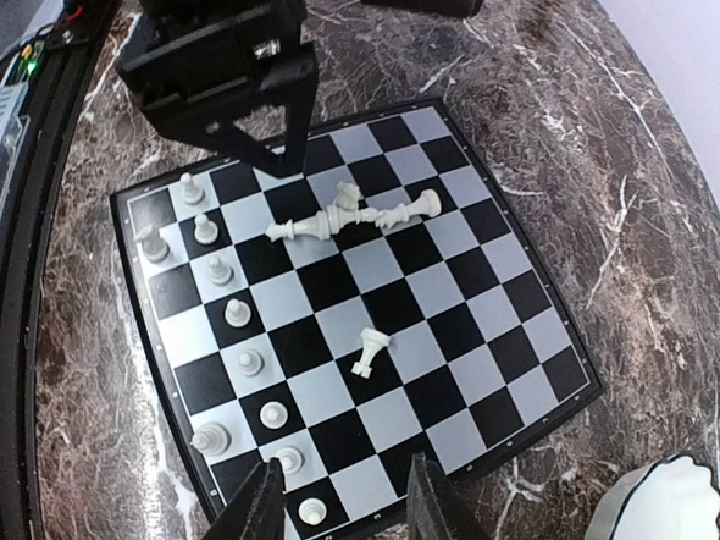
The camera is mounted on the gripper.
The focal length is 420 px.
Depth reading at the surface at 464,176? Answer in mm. 313 millimetres
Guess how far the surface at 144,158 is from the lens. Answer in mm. 300 millimetres
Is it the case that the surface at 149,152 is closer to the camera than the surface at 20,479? no
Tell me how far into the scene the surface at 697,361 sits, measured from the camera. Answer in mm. 307 millimetres
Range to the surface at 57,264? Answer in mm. 259 millimetres
